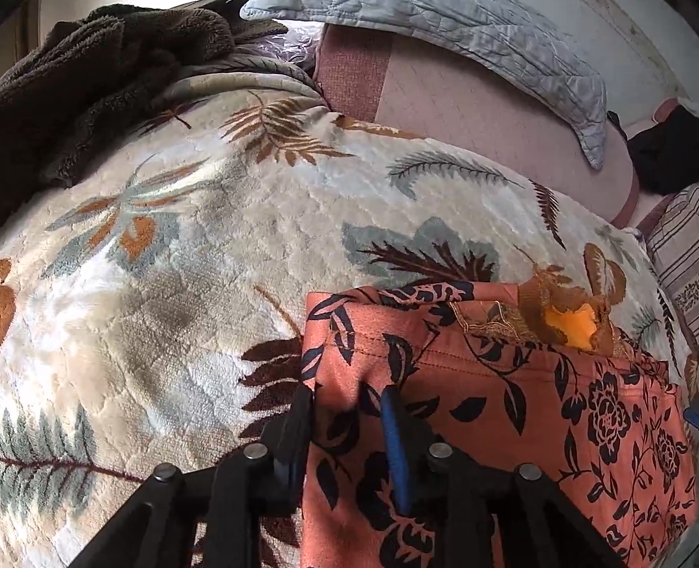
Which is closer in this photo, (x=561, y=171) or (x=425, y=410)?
(x=425, y=410)

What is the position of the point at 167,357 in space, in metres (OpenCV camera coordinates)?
(-0.094, 0.036, 0.132)

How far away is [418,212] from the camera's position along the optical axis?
0.275 metres

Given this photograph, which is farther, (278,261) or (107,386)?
(278,261)

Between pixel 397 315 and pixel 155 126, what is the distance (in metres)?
0.337

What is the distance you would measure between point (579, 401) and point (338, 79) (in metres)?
0.495

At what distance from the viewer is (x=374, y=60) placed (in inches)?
14.30

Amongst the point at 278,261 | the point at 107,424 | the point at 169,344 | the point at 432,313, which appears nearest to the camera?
the point at 107,424

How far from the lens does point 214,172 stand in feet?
0.728

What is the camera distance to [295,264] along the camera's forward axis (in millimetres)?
202

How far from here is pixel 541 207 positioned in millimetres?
377

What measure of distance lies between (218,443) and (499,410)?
0.149 m

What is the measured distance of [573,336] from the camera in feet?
0.712

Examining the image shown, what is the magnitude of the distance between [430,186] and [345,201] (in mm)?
110

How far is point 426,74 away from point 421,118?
0.255 ft

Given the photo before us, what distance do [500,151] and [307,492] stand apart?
554 mm

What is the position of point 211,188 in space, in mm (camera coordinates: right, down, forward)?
(-106, -77, 211)

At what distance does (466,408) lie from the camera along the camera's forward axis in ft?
0.451

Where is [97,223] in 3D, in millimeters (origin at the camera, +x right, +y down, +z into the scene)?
(-198, -55, 174)

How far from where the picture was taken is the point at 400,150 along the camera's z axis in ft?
1.148

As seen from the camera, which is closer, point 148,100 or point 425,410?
point 425,410

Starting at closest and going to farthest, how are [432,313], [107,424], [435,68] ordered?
[107,424] → [432,313] → [435,68]

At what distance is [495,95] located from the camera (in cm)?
37.8
